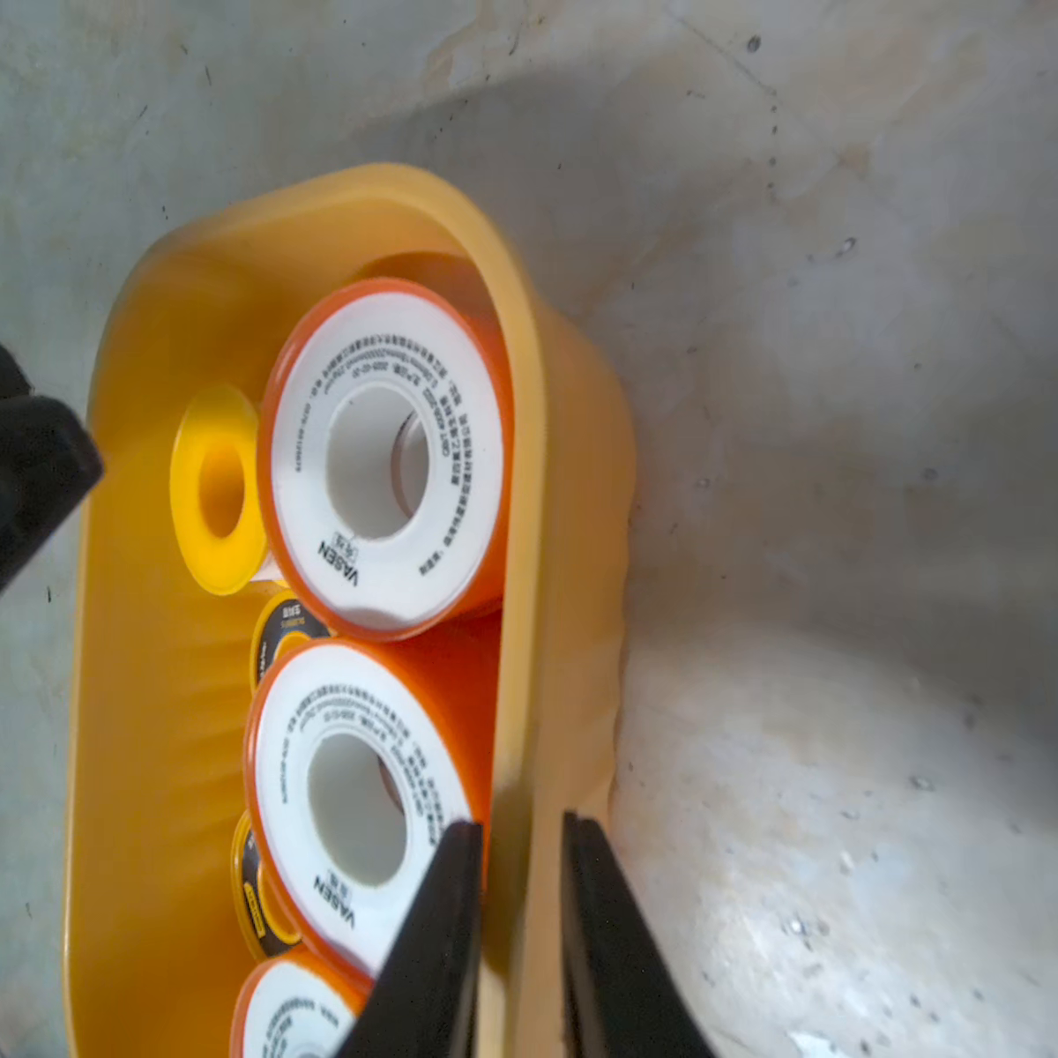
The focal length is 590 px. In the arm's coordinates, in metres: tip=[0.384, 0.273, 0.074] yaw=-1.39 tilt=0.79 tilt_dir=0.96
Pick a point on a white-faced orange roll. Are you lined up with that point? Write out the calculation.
White-faced orange roll: at (388, 413)
Where the gripper would land if lowered straight down: (649, 752)
Error right in the picture ≈ -0.043 m
Error up in the picture ≈ 0.076 m
Picture right, in the arm's axes = (cos(yaw), sin(yaw)) = (cos(-1.39), sin(-1.39)) = (0.180, -0.984)
Picture up, in the arm's axes = (-sin(yaw), cos(yaw)) = (0.984, 0.180)
Move = error right × picture right + error up × picture up = -0.043 × (0.180, -0.984) + 0.076 × (0.984, 0.180) = (0.067, 0.056) m
Target = tip + move = (0.384, 0.273) + (0.067, 0.056) = (0.451, 0.329) m
Length of the move = √(0.067² + 0.056²) = 0.087 m
Lined up (within 0.02 m)? 0.087 ≥ 0.02, so no
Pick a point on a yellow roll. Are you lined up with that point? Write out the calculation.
Yellow roll: at (212, 468)
Where the gripper would land if lowered straight down: (649, 752)
Error right in the picture ≈ -0.108 m
Error up in the picture ≈ 0.069 m
Picture right, in the arm's axes = (cos(yaw), sin(yaw)) = (cos(-1.39), sin(-1.39)) = (0.180, -0.984)
Picture up, in the arm's axes = (-sin(yaw), cos(yaw)) = (0.984, 0.180)
Move = error right × picture right + error up × picture up = -0.108 × (0.180, -0.984) + 0.069 × (0.984, 0.180) = (0.048, 0.119) m
Target = tip + move = (0.384, 0.273) + (0.048, 0.119) = (0.432, 0.392) m
Length of the move = √(0.048² + 0.119²) = 0.128 m
Lined up (within 0.02 m)? 0.128 ≥ 0.02, so no
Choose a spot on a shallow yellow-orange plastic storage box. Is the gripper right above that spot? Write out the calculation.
Shallow yellow-orange plastic storage box: at (224, 284)
Where the gripper would land if lowered straight down: (649, 752)
Error right in the picture ≈ -0.086 m
Error up in the picture ≈ 0.109 m
Picture right, in the arm's axes = (cos(yaw), sin(yaw)) = (cos(-1.39), sin(-1.39)) = (0.180, -0.984)
Picture up, in the arm's axes = (-sin(yaw), cos(yaw)) = (0.984, 0.180)
Move = error right × picture right + error up × picture up = -0.086 × (0.180, -0.984) + 0.109 × (0.984, 0.180) = (0.092, 0.104) m
Target = tip + move = (0.384, 0.273) + (0.092, 0.104) = (0.476, 0.377) m
Length of the move = √(0.092² + 0.104²) = 0.139 m
Lined up (within 0.02 m)? 0.139 ≥ 0.02, so no
